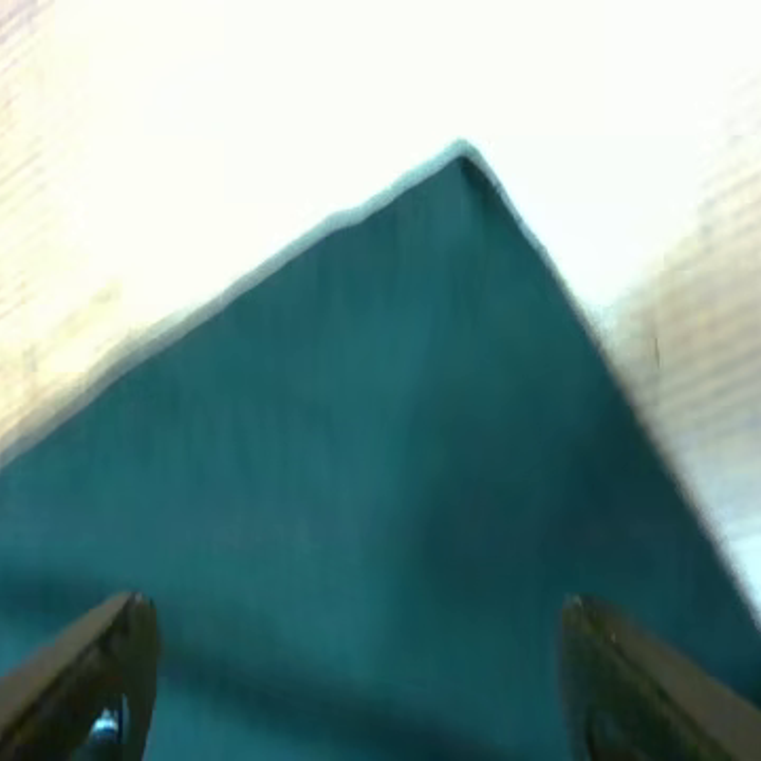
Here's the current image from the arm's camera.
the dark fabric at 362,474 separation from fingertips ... 107 millimetres
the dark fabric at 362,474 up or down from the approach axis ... down
